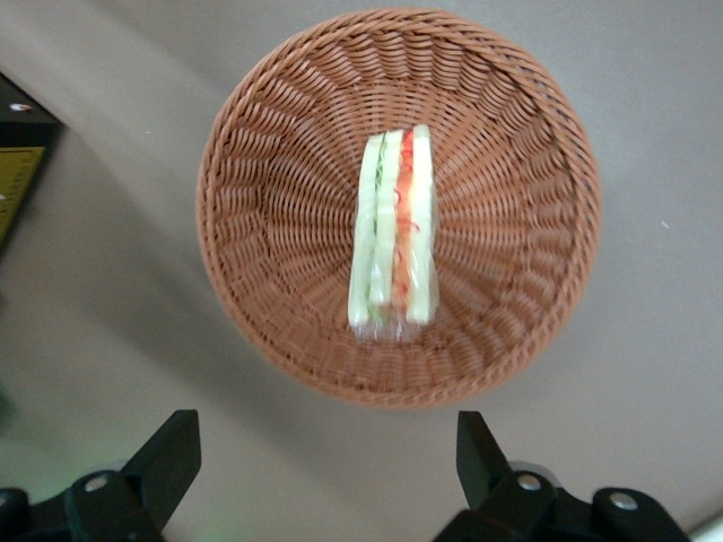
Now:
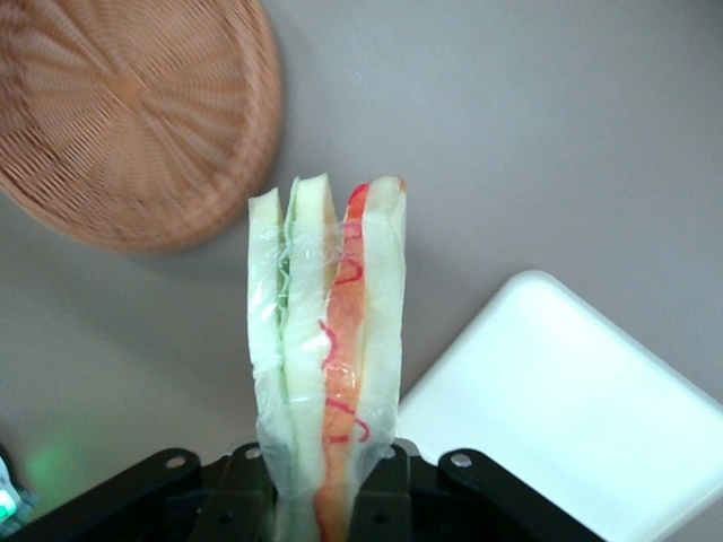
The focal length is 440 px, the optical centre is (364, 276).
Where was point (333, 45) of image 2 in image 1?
[641, 190]
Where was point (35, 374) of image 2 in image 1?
[219, 489]
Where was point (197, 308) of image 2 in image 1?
[411, 449]
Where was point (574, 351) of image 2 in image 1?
out of view
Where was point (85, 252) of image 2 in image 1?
[296, 380]
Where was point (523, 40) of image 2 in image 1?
out of view
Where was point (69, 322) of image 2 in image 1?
[264, 445]
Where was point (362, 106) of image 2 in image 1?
[661, 259]
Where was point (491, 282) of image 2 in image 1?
out of view
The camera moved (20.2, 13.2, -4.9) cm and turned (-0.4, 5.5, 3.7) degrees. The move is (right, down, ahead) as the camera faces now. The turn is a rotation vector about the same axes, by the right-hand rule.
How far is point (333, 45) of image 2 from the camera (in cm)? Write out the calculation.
Match in image 1: (641, 190)
Lens distortion: small
Without the rotation = (641, 190) rotated by (0.4, -5.5, -3.7) degrees = (580, 176)
Parallax in x = 580 − 333 = 247 px
Pixels from centre = 580 − 364 = 216 px
Depth = (focal length × move right − pixels from centre × move ahead) / parallax = (440 × 20.2 − 216 × (-4.9)) / 247 = (8888 − (-1058.4)) / 247 = 9946.4 / 247 = 40.3 cm
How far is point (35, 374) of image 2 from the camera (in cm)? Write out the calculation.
Match in image 1: (219, 489)
Lens distortion: small
Without the rotation = (219, 489) rotated by (0.4, -5.5, -3.7) degrees = (186, 503)
Parallax in x = 186 − 35 = 151 px
Pixels from centre = 186 − 364 = -178 px
Depth = (focal length × move right − pixels from centre × move ahead) / parallax = (440 × 20.2 − (-178) × (-4.9)) / 151 = (8888 − 872.2) / 151 = 8015.8 / 151 = 53.1 cm
